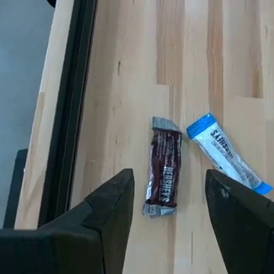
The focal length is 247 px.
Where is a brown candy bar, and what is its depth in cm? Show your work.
Pixel: (163, 175)
Edges: (158, 215), (168, 119)
Span in the image = sqrt((168 - 158)**2 + (215 - 119)**2) = 97 px
Real span ~ 8.8 cm
Distance from the camera = focal length * real span / span in the image = 247 * 8.8 / 97 = 22.4 cm
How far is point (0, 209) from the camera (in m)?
1.006
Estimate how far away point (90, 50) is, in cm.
25.2
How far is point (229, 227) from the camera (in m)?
0.081
